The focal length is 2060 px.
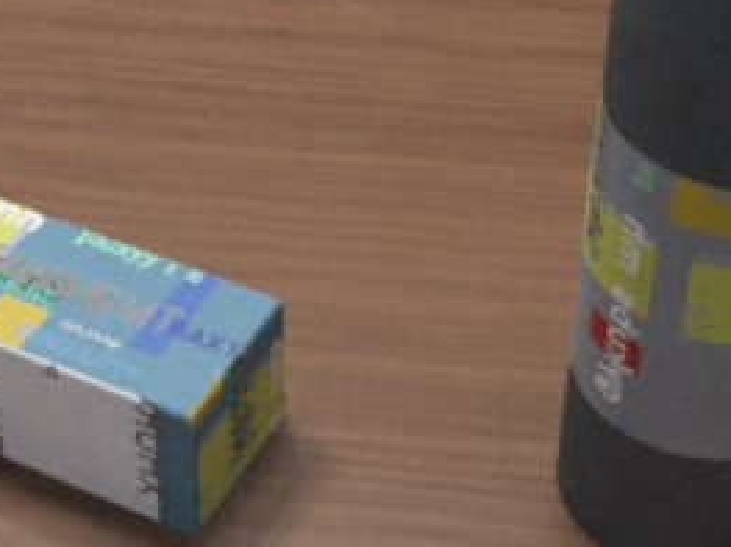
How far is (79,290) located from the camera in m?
0.489

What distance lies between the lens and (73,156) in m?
0.591

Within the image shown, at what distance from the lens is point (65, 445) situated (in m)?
0.487

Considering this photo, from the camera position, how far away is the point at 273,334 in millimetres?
490

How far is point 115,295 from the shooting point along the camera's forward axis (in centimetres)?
48.8

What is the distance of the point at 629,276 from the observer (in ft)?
1.421
